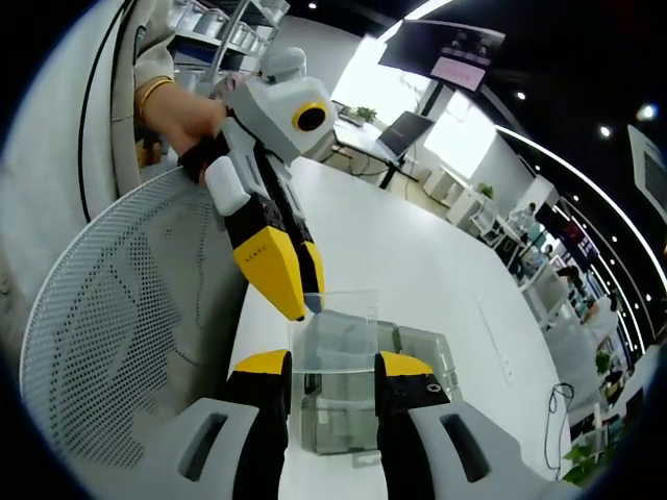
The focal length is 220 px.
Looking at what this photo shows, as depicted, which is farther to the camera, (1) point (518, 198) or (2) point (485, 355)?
(1) point (518, 198)

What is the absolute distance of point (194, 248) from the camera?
0.199m

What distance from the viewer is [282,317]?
0.884 ft

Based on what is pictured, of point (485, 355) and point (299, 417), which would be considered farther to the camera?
point (485, 355)

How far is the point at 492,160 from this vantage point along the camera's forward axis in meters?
4.090

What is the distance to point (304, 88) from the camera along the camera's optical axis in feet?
0.386

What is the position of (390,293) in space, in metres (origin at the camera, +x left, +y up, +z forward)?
(-0.102, -0.071, 0.392)

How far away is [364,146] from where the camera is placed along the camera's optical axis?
31.43 inches

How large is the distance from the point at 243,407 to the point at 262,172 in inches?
5.83

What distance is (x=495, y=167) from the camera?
415.1 centimetres

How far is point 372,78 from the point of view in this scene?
341.1 centimetres

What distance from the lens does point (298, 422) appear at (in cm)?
17.8

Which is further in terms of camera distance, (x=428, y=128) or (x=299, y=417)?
(x=428, y=128)

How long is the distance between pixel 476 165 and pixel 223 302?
5.827 m

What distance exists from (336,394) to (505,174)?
6.391 meters

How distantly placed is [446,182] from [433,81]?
232.2cm

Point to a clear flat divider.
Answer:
(334, 334)

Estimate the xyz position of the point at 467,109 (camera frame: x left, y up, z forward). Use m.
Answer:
(-3.059, 3.335, 3.566)
